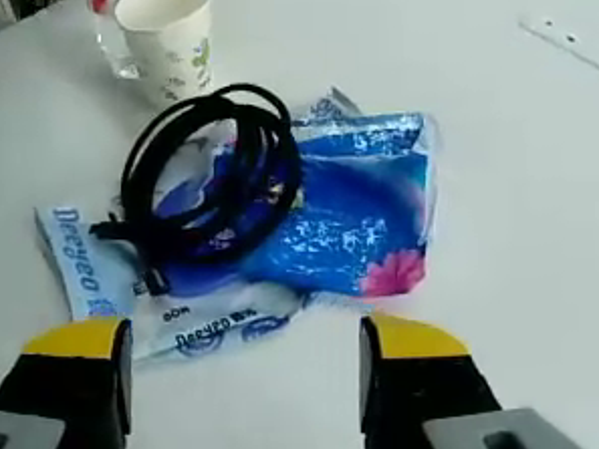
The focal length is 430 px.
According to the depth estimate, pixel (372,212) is 9 in from the camera.
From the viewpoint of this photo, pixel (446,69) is 13 in away.
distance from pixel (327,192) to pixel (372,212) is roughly 1 in
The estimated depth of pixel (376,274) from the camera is 8 in.
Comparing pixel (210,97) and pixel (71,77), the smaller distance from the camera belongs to pixel (210,97).
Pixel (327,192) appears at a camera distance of 9 in.
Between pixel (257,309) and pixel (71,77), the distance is 11 in.
